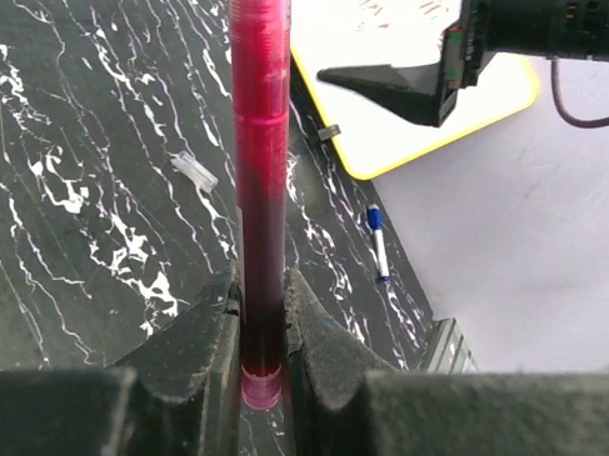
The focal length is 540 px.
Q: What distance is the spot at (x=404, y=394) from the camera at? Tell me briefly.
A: It's 3.4 centimetres away.
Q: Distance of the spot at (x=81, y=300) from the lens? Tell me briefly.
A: About 31.2 centimetres from the camera.
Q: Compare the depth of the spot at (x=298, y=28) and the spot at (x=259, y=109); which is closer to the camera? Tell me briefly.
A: The spot at (x=259, y=109) is nearer the lens.
